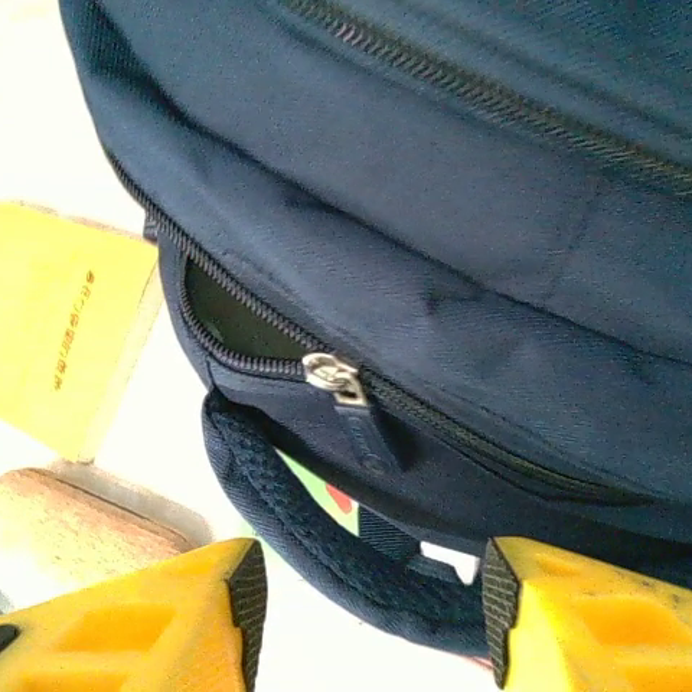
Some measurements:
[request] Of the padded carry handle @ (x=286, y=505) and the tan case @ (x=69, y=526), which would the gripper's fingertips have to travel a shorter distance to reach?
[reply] The padded carry handle.
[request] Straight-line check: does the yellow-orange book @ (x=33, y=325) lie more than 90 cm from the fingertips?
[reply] No.
